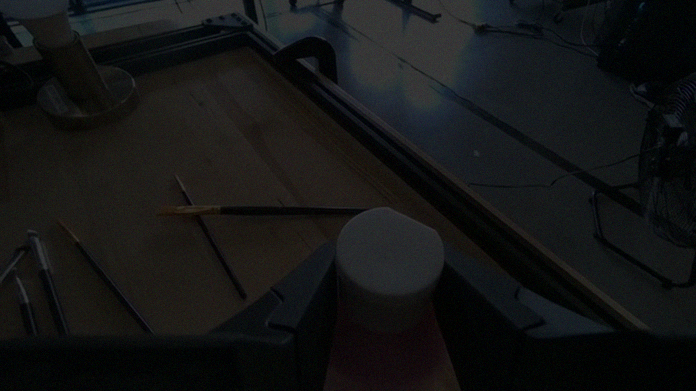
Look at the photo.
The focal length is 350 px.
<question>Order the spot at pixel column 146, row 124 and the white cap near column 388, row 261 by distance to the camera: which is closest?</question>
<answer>white cap near column 388, row 261</answer>
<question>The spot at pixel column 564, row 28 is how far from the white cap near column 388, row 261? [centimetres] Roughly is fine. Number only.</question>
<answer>324</answer>
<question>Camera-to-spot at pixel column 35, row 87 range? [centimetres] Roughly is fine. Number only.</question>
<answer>41</answer>
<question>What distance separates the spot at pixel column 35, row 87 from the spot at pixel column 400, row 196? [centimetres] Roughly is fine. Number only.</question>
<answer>45</answer>
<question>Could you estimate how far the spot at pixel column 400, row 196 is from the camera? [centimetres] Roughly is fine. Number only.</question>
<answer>32</answer>
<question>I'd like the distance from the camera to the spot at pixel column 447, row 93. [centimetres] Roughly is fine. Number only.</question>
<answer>202</answer>
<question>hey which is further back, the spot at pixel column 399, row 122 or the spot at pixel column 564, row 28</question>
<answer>spot at pixel column 564, row 28</answer>
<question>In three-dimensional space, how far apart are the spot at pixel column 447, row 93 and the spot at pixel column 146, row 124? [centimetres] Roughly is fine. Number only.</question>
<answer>187</answer>
